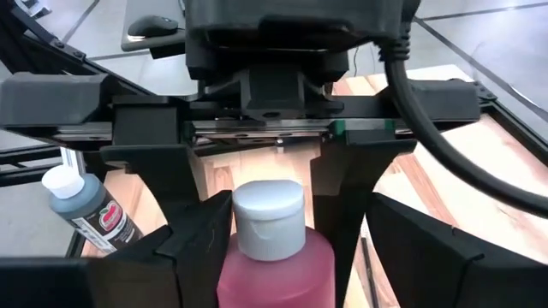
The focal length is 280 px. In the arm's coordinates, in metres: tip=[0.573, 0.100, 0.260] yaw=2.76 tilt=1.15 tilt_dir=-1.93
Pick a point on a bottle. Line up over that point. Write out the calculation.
Bottle: pixel (273, 265)
Spot straight below the gripper: (301, 202)
Gap right in the picture ≈ -0.011 m
Gap up in the picture ≈ -0.021 m
Picture right, in the arm's axes = (cos(yaw), sin(yaw)) = (cos(2.76), sin(2.76)) = (-0.928, 0.372)
Picture up, in the arm's axes = (-sin(yaw), cos(yaw)) = (-0.372, -0.928)
Move = gap right · picture right + gap up · picture up = -0.011 · (-0.928, 0.372) + (-0.021) · (-0.372, -0.928) = (0.018, 0.015) m
New position = tip + move = (0.573, 0.100) + (0.018, 0.015) = (0.591, 0.115) m
Distance to move = √(0.018² + 0.015²) = 0.023 m
Lined up to begin with (within 0.02 m)? 0.023 ≥ 0.02, so no
